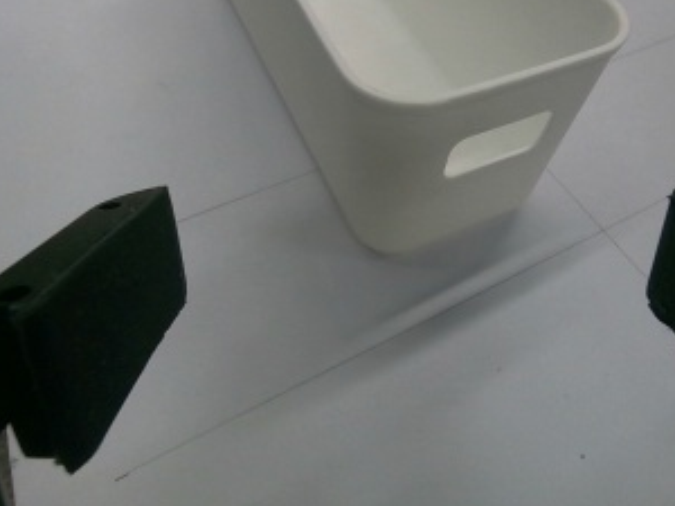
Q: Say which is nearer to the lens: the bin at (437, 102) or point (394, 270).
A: the bin at (437, 102)
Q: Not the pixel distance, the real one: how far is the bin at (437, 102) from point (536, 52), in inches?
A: 3.6 inches
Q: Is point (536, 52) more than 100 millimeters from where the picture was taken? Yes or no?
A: yes
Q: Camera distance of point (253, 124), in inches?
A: 10.2 inches
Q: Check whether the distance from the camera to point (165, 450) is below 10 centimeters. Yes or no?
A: no
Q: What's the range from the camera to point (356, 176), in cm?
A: 17.3 centimeters
